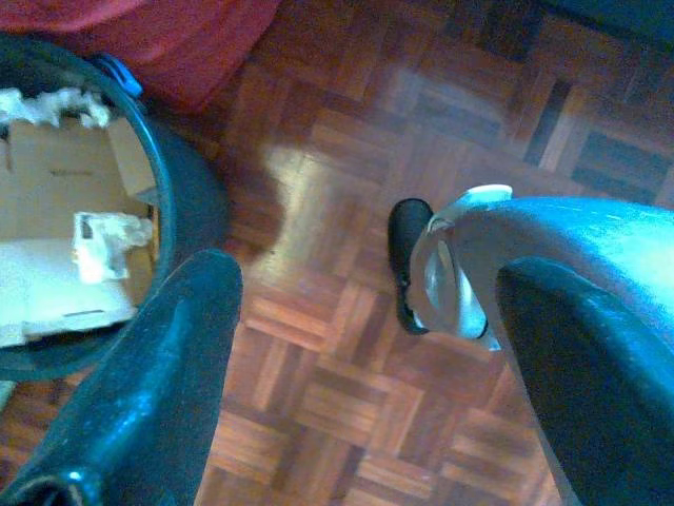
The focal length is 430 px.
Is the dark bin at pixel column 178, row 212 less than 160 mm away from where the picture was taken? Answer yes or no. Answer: no
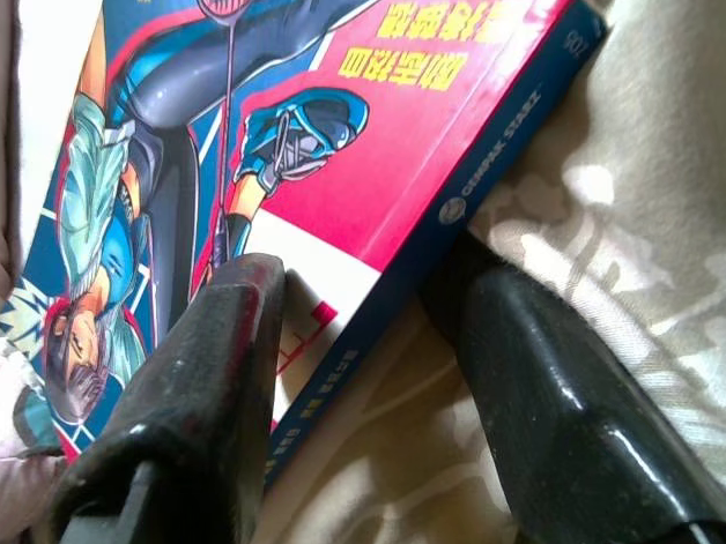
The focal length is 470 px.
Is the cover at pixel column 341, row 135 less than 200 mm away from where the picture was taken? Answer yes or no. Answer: yes
